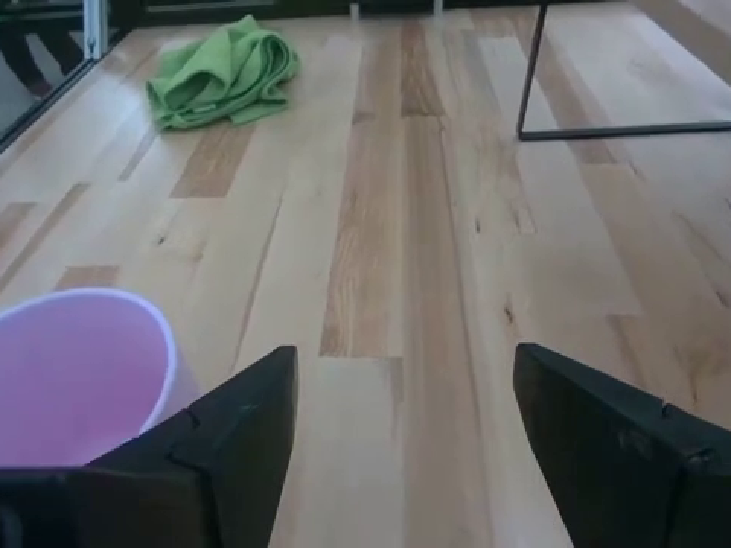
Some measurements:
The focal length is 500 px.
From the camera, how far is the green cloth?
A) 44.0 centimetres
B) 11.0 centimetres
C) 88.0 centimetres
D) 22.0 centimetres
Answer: A
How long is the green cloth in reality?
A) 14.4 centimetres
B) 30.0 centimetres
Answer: A
